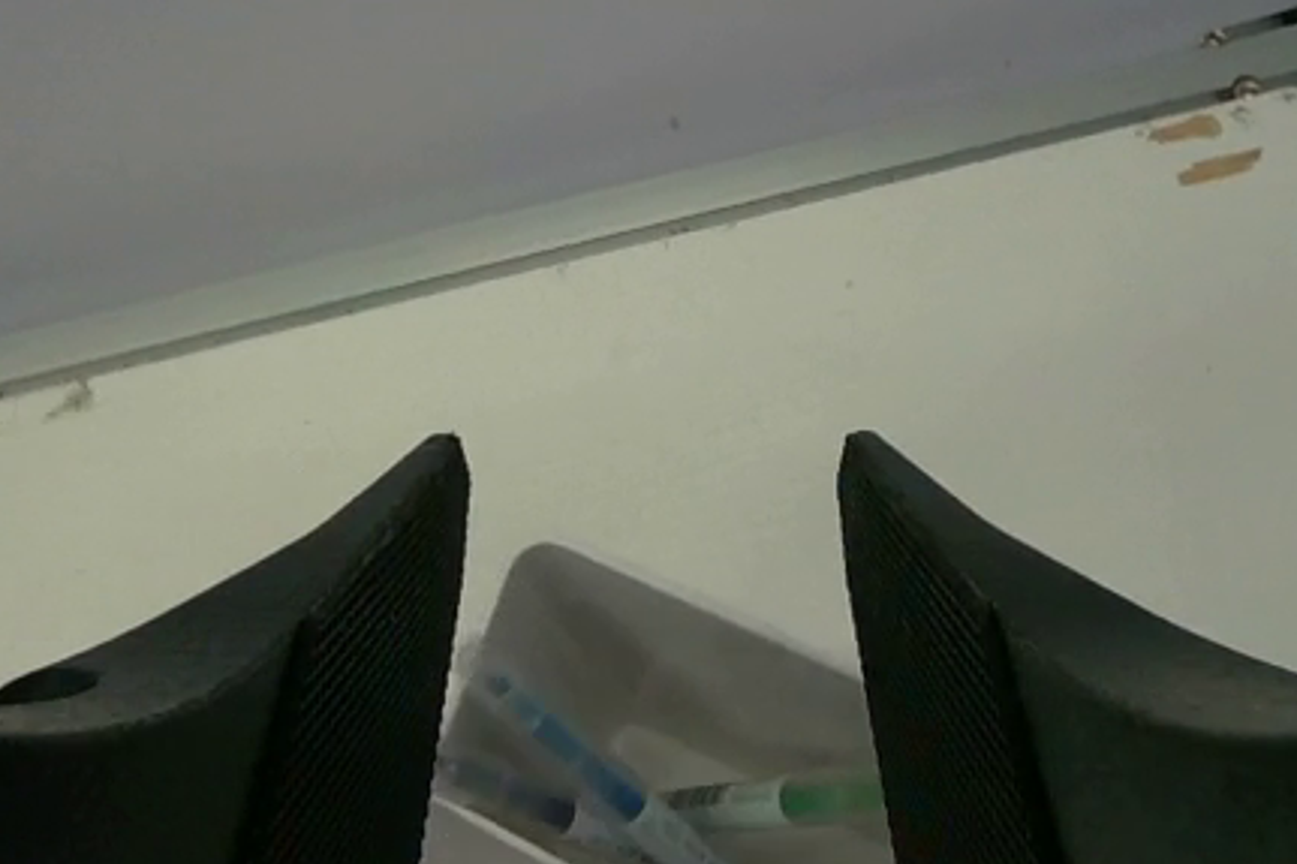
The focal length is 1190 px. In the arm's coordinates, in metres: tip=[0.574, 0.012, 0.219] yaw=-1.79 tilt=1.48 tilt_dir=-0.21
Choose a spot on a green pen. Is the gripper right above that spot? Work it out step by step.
Green pen: pixel (807, 793)
Where the gripper would land: (700, 631)
Error right in the picture ≈ 0.018 m
Error up in the picture ≈ -0.020 m
Picture right, in the arm's axes = (cos(yaw), sin(yaw)) = (cos(-1.79), sin(-1.79)) = (-0.217, -0.976)
Picture up, in the arm's axes = (-sin(yaw), cos(yaw)) = (0.976, -0.217)
Move = error right × picture right + error up × picture up = 0.018 × (-0.217, -0.976) + (-0.020) × (0.976, -0.217) = (-0.023, -0.013) m
New position = tip + move = (0.574, 0.012) + (-0.023, -0.013) = (0.551, -0.001) m
Length of the move = √((-0.023)² + (-0.013)²) = 0.026 m
Lined up (within 0.02 m)? 0.026 ≥ 0.02, so no
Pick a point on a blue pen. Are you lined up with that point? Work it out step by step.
Blue pen: pixel (612, 793)
Where the gripper would land: (700, 631)
Error right in the picture ≈ -0.019 m
Error up in the picture ≈ -0.021 m
Picture right, in the arm's axes = (cos(yaw), sin(yaw)) = (cos(-1.79), sin(-1.79)) = (-0.217, -0.976)
Picture up, in the arm's axes = (-sin(yaw), cos(yaw)) = (0.976, -0.217)
Move = error right × picture right + error up × picture up = -0.019 × (-0.217, -0.976) + (-0.021) × (0.976, -0.217) = (-0.016, 0.023) m
New position = tip + move = (0.574, 0.012) + (-0.016, 0.023) = (0.558, 0.035) m
Length of the move = √((-0.016)² + 0.023²) = 0.028 m
Lined up (within 0.02 m)? 0.028 ≥ 0.02, so no
